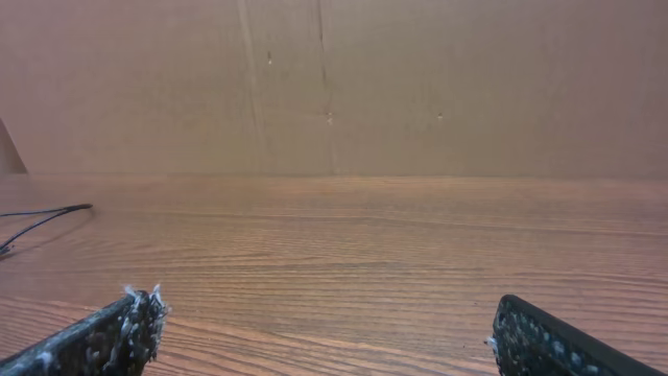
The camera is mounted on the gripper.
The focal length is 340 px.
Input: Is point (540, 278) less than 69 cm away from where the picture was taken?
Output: Yes
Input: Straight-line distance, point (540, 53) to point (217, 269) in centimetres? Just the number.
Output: 55.4
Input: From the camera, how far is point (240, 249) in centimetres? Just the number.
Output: 46.5
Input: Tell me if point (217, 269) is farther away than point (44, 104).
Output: No
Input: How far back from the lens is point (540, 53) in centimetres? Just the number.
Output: 50.3
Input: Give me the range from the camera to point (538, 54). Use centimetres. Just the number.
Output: 50.5
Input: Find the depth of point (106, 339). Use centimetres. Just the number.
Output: 7.1
